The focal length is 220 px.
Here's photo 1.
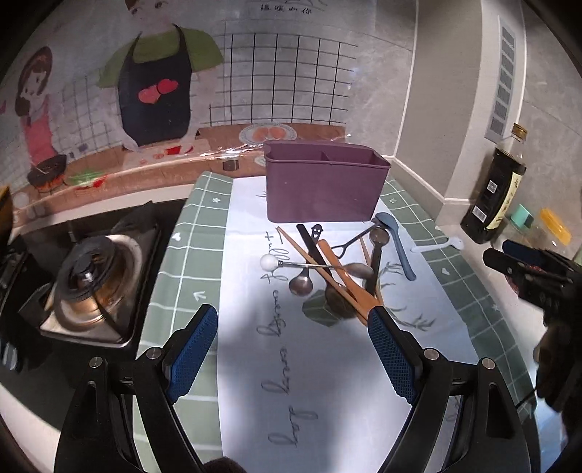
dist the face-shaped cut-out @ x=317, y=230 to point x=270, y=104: 27cm
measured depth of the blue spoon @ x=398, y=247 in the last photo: 32cm
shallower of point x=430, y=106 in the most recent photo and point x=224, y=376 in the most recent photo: Point x=224, y=376 in the most recent photo
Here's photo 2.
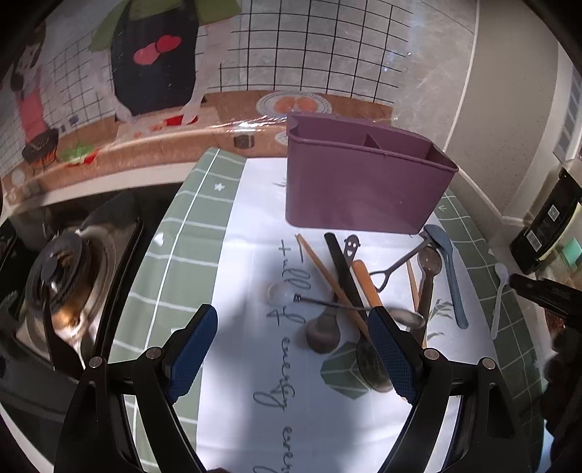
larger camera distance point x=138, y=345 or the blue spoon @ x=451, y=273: The blue spoon @ x=451, y=273
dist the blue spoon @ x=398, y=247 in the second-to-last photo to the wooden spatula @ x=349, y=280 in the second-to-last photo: 12cm
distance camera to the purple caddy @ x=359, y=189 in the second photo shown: 21cm
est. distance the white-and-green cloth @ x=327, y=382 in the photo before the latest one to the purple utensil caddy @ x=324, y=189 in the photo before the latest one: 25cm
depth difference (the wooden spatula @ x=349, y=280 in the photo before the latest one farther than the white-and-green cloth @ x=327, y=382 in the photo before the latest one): 9cm
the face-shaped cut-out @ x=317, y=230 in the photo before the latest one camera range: 34cm
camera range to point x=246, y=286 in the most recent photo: 20cm
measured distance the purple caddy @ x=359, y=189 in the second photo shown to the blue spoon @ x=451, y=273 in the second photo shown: 15cm
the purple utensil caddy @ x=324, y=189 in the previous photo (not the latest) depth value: 31cm
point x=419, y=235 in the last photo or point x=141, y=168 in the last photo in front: Point x=419, y=235 in the last photo
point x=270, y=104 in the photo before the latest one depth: 37cm
